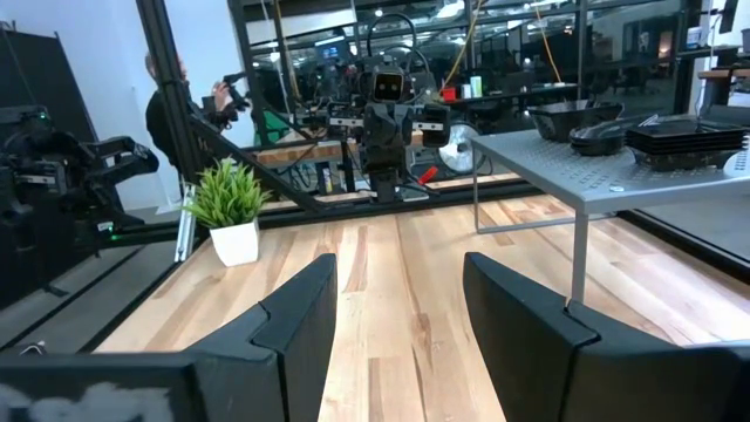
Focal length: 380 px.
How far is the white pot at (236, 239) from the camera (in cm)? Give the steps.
Actual span ≈ 6.6 cm
Opposite edges: (216, 249), (258, 239)
Apparent span = sqrt((258 - 216)^2 + (249 - 239)^2) = 43 px
Depth = focal length * actual span / apparent span = 380 * 6.6 / 43 = 58.3 cm
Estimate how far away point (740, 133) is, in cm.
28.4
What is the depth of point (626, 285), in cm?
42.3
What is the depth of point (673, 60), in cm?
370.7
